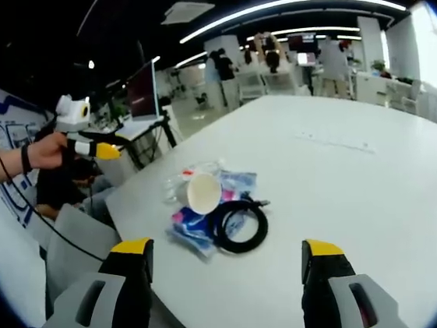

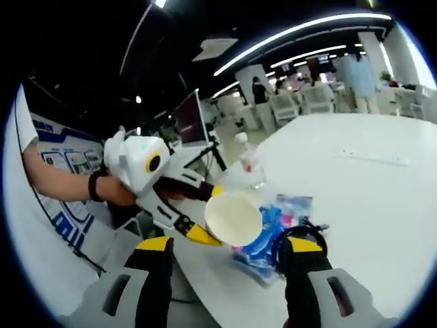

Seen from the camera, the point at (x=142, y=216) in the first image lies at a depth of 0.382 m.
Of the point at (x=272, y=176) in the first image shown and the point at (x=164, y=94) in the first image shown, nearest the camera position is the point at (x=272, y=176) in the first image shown.
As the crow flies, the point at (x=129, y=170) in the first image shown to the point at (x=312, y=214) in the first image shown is 1.725 m.
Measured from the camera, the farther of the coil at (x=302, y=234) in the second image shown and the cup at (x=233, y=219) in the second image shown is the coil.
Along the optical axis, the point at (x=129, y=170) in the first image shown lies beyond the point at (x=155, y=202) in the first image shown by 1.149 m.
